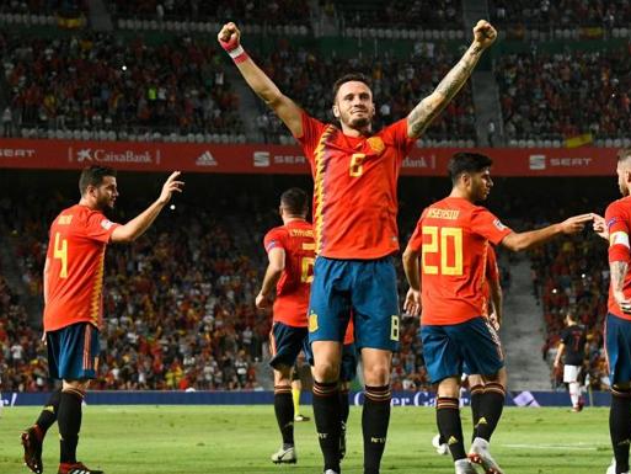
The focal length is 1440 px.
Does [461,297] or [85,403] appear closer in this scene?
[461,297]

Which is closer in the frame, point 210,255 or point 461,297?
point 461,297

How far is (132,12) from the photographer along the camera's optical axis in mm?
57934

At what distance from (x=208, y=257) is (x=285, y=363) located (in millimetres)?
35940

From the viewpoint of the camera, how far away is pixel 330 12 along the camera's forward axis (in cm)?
6056

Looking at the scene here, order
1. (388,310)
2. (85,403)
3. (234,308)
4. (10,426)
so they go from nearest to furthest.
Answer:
(388,310) → (10,426) → (85,403) → (234,308)

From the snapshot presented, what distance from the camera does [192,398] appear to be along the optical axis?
135 feet

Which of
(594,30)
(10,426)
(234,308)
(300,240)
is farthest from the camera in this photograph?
(594,30)

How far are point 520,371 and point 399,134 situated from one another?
3722 cm

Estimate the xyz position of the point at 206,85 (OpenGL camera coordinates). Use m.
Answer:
(-4.22, 5.84, -55.53)

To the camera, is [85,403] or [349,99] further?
[85,403]

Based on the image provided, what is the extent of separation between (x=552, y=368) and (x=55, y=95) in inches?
801

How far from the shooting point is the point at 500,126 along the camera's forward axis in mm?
56028

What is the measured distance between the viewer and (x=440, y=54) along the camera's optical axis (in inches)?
2338

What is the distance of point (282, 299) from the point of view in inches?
640

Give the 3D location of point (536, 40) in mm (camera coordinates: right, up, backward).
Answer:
(9280, 8250, -60051)

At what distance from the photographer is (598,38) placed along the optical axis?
196 ft

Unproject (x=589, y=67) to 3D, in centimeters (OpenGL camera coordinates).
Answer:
(1114, 689, -5814)

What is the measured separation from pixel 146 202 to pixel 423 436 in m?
35.2

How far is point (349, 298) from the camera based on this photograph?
1054 cm

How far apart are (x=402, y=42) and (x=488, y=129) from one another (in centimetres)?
671

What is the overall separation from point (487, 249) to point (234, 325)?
113ft

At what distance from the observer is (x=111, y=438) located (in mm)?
21547
